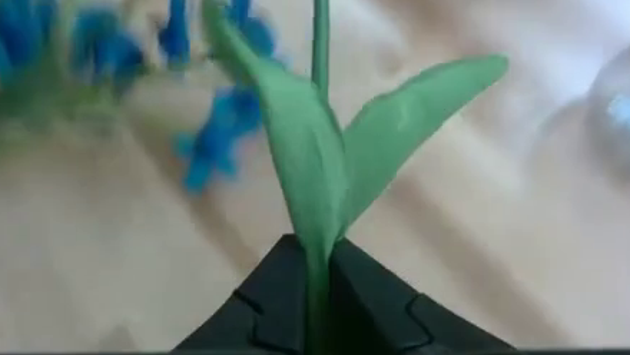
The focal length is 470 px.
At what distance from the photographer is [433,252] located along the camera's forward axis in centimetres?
19.8

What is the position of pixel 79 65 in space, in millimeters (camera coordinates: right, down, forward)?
(-101, -48, 191)

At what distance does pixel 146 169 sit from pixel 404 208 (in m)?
0.112

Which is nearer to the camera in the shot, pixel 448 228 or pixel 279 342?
pixel 279 342

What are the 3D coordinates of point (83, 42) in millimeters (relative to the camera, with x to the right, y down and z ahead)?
(-99, -58, 190)

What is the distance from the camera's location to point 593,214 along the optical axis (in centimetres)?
21.9

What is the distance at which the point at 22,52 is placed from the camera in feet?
0.588

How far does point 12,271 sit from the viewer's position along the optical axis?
0.166 metres

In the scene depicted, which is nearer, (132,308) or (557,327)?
(132,308)

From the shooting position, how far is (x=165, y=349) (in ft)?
0.525

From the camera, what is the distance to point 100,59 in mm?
187

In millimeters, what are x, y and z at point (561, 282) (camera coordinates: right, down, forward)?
(103, 44, 201)

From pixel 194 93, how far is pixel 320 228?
131 millimetres

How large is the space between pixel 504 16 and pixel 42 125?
0.247m

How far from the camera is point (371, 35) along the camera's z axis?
246 millimetres

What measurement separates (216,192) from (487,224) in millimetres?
118

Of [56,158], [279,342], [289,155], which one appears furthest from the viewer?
[56,158]

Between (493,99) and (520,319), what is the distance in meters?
0.108

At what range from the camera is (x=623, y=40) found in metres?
0.275

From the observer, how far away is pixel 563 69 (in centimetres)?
25.7

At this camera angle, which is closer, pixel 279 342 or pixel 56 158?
pixel 279 342

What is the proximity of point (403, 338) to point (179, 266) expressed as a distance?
13.0cm

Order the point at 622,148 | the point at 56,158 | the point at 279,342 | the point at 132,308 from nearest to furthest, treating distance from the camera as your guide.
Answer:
the point at 279,342
the point at 132,308
the point at 56,158
the point at 622,148
